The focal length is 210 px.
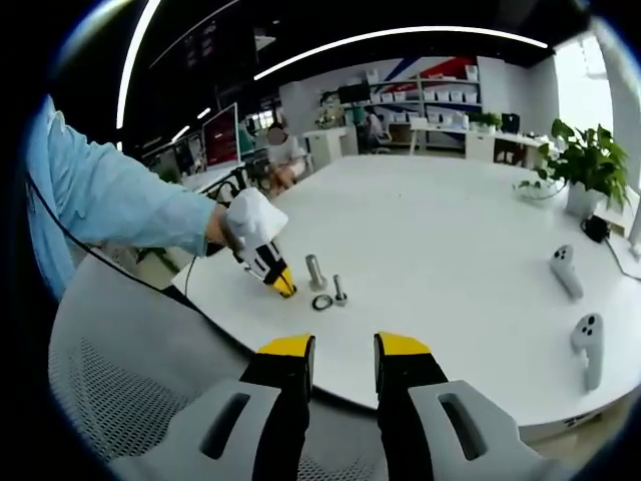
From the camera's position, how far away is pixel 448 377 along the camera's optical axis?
197mm

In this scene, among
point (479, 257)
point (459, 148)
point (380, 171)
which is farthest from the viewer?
point (459, 148)

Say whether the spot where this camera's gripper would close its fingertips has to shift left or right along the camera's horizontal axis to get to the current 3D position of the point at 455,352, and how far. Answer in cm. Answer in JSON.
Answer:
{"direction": "right", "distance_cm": 14.8}

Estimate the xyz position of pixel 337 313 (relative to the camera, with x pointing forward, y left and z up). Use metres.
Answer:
(0.326, -0.002, -0.115)

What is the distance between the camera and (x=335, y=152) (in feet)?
12.16

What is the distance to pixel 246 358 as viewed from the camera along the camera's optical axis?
27.7cm

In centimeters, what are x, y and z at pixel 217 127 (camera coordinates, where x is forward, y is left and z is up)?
(73.4, 52.0, 49.9)

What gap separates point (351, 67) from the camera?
4.09 metres

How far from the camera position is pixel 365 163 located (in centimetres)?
105.8

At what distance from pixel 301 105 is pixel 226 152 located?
17.648 ft

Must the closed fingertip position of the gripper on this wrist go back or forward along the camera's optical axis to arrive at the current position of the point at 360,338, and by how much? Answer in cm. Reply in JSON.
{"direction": "forward", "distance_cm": 15.1}

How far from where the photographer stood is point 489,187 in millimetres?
618

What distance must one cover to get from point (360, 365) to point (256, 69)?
5726 mm

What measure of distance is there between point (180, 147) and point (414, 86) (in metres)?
6.02

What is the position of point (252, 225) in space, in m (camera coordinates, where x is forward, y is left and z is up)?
(0.249, 0.103, 0.019)

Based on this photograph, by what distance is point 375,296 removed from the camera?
0.34 meters

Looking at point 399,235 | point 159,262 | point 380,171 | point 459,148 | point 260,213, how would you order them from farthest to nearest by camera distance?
point 459,148 → point 159,262 → point 380,171 → point 399,235 → point 260,213

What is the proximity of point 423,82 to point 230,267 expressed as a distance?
18.697ft

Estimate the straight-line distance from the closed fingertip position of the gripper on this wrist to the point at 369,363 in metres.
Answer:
0.16

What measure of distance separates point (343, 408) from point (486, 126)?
361.0 centimetres

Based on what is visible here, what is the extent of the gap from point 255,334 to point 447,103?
5.64m

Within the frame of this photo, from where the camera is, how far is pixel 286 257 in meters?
0.48

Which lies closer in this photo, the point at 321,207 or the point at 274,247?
the point at 274,247

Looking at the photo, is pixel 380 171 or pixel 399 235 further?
pixel 380 171

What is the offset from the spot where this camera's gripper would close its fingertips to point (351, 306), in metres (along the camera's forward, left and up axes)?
(0.204, -0.013, -0.050)

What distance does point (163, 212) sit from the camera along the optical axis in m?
0.23

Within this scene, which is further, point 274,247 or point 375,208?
point 375,208
